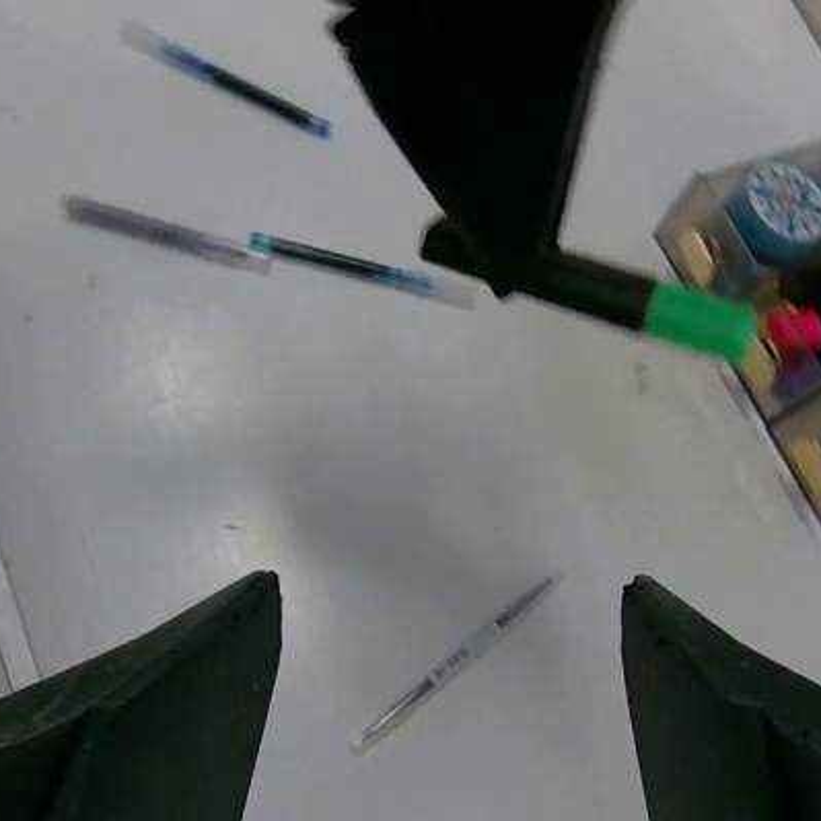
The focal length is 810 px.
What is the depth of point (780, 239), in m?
0.508
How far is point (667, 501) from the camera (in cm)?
51.0
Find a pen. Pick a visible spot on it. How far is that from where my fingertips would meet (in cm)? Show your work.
Where the fingertips would meet: pixel (446, 592), depth ≈ 14.9 cm
Pen: pixel (476, 647), depth ≈ 44.5 cm
Ahead = object depth - fingertip depth = 44.5 - 14.9 = 29.6 cm
Right of the fingertips ≈ 0.4 cm
Down from the fingertips ≈ 6.8 cm
Straight-line distance = sqrt(ahead^2 + right^2 + down^2) = sqrt(29.6^2 + 0.4^2 + 6.8^2) = 30.4 cm
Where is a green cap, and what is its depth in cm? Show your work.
Position in the image: (710, 324)
Edge pixels: (648, 304), (754, 338)
Size in the image = sqrt((754 - 648)^2 + (338 - 304)^2) = 111 px
Actual size ≈ 3.4 cm
Depth = focal length * actual size / size in the image = 810 * 3.4 / 111 = 24.8 cm
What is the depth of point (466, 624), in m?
0.451
